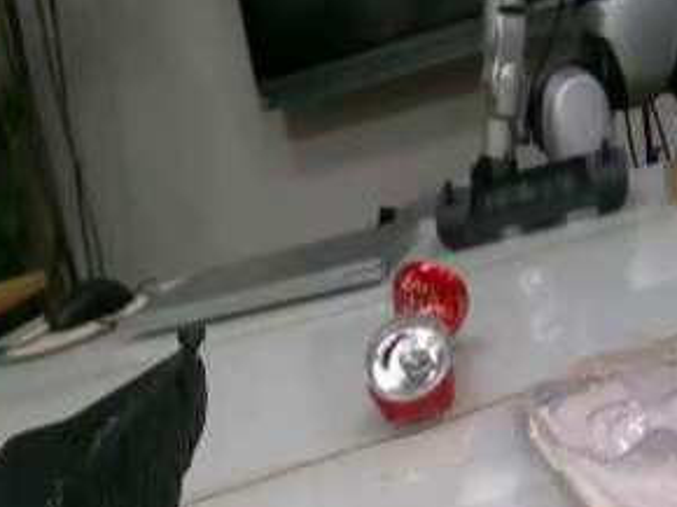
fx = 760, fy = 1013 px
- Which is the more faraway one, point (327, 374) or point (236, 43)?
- point (236, 43)
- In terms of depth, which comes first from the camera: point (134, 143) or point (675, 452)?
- point (675, 452)
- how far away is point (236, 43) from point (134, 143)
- 0.50 m
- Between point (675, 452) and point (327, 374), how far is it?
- 0.30 m
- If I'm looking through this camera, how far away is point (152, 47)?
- 2.85 m
